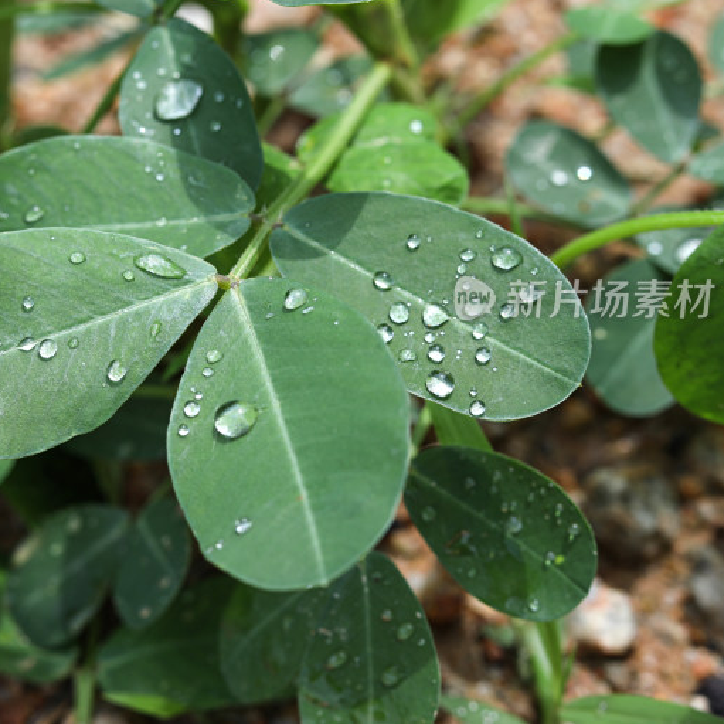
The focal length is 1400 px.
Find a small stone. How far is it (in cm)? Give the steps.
Pixel: (604, 621)
Opposite edges: (591, 585), (617, 655)
Apparent span = √((617 − 591)² + (655 − 585)²) = 75 px
Physical span ≈ 1.2 cm
Distance = focal length × physical span ÷ apparent span = 1400 × 1.2 ÷ 75 = 22.4 cm
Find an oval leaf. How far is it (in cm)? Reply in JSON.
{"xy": [9, 344], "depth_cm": 16.8}
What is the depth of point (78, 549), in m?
0.22
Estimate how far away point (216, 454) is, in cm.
16.2
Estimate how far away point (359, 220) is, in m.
0.18
